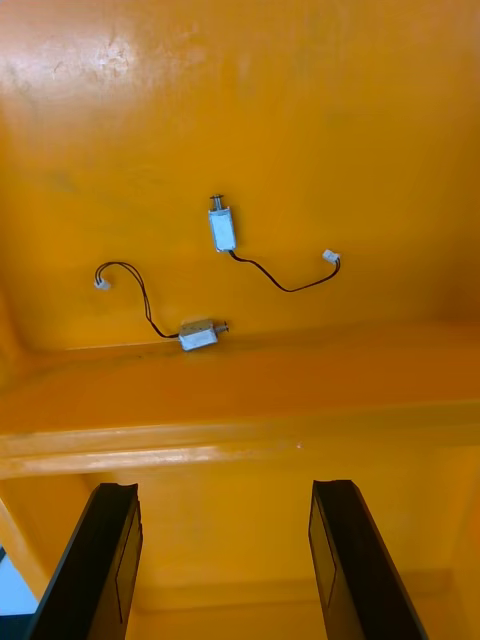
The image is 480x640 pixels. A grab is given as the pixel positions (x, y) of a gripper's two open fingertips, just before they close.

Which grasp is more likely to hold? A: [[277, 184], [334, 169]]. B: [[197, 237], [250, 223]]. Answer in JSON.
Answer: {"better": "B", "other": "misses"}

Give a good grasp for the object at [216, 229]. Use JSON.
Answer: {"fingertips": [[189, 226], [253, 217]]}

